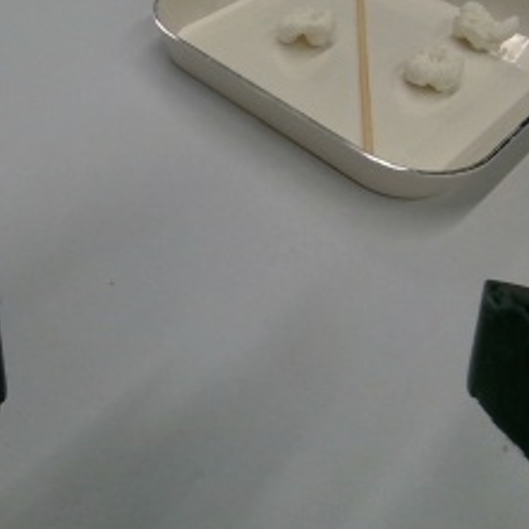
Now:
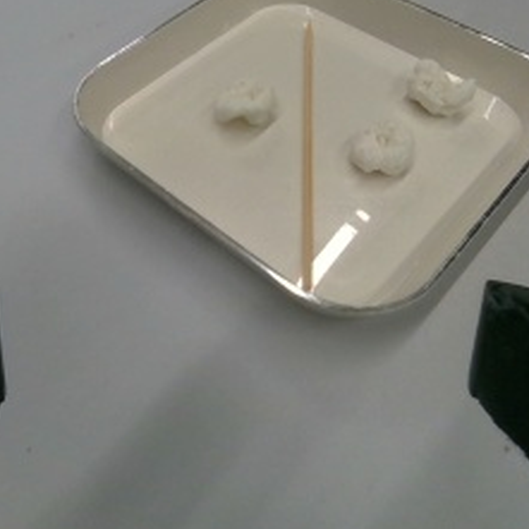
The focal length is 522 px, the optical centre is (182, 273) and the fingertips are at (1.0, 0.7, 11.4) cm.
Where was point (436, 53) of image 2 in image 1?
[479, 0]
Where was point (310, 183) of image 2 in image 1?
[367, 94]
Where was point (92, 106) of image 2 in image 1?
[169, 13]
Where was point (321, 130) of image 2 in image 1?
[376, 54]
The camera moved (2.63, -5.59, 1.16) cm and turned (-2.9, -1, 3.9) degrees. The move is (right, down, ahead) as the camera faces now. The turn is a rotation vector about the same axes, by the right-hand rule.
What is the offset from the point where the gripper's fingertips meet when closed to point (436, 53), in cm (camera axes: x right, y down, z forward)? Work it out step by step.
Same point in image 1: (479, 0)
Lens distortion: small
Corrected for the turn = (479, 0) rotated by (2.9, 1, -3.9) degrees = (479, -59)
Disparity in y = -59 - 53 = -112 px
Pixels from centre = -59 - 273 = -332 px
Depth = (focal length * move down - pixels from centre * move ahead) / disparity = (522 * (-5.59) - (-332) * 1.16) / (-112) = (-2917.98 - (-385.12)) / (-112) = -2532.86 / (-112) = 22.6 cm
Right of the camera: about 11.2 cm
Down from the camera: about -9.7 cm
Offset = (right, down, depth) - fingertips = (11.2, -9.7, 22.6) - (1.0, 0.7, 11.4) = (10.2, -10.4, 11.2) cm
Would the fingertips close on that exact spot? no
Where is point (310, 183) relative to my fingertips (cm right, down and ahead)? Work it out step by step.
Same point in image 1: (367, 94)
Lens distortion: small
Corrected for the turn = (367, 94) rotated by (2.9, 1, -3.9) degrees = (367, 50)
Disparity in y = 50 - 183 = -133 px
Pixels from centre = 50 - 273 = -223 px
Depth = (focal length * move down - pixels from centre * move ahead) / disparity = (522 * (-5.59) - (-223) * 1.16) / (-133) = (-2917.98 - (-258.68)) / (-133) = -2659.3 / (-133) = 20.0 cm
Right of the camera = (x - centre x) * depth / focal length = (310 - 182) * 20.0 / 522 = 4.9 cm
Down from the camera = (y - centre y) * depth / focal length = (183 - 273) * 20.0 / 522 = -3.4 cm
Offset = (right, down, depth) - fingertips = (4.9, -3.4, 20.0) - (1.0, 0.7, 11.4) = (3.9, -4.1, 8.6) cm
Would the fingertips close on that exact spot? no
